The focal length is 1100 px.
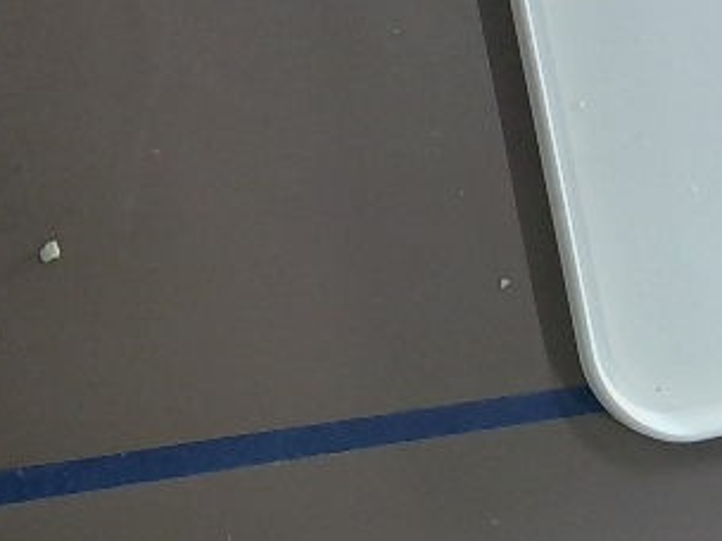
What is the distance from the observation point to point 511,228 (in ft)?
1.224

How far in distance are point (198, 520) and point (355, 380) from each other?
0.212ft

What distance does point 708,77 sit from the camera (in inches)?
15.85

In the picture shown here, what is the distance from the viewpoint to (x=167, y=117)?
346 millimetres

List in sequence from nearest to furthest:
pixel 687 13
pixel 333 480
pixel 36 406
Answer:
pixel 36 406, pixel 333 480, pixel 687 13

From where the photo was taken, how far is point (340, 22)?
368 mm

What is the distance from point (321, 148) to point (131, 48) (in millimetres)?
68

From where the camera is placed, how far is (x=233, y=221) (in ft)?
1.139

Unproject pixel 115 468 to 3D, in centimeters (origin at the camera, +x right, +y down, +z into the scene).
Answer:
(-7.2, 5.9, 32.5)

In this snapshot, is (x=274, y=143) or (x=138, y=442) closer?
(x=138, y=442)

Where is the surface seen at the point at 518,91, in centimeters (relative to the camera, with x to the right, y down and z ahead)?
(5.4, -6.2, 38.2)

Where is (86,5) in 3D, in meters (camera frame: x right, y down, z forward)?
(-0.086, -0.083, 0.345)

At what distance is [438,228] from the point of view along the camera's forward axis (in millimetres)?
366

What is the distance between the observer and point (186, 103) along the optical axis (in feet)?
1.144

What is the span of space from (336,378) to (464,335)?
0.046 meters

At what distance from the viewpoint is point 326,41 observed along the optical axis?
36.5cm

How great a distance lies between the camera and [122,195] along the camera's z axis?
33.9 centimetres

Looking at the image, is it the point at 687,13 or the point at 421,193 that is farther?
the point at 687,13

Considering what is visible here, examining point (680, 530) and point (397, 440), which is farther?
point (680, 530)

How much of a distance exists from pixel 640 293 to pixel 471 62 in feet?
0.322

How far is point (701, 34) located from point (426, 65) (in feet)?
0.355

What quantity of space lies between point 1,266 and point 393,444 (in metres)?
0.132

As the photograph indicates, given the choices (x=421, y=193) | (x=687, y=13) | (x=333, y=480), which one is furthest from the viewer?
(x=687, y=13)
